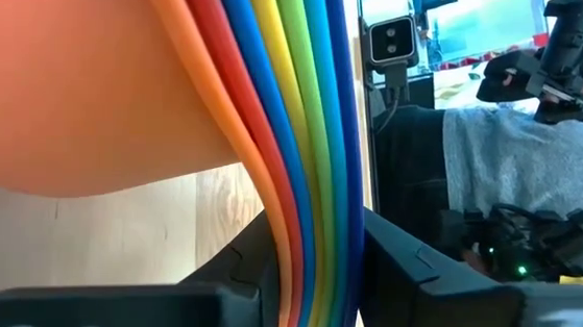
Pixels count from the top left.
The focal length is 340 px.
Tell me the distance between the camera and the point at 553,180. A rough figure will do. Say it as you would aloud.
Forty-nine centimetres.
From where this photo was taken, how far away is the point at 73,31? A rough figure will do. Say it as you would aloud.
Six centimetres.
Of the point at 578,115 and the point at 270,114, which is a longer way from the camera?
The point at 578,115.
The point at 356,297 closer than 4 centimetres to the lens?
No.
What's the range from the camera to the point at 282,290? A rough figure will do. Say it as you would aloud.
Eight centimetres.
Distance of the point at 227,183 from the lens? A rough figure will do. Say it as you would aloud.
Seventeen centimetres.
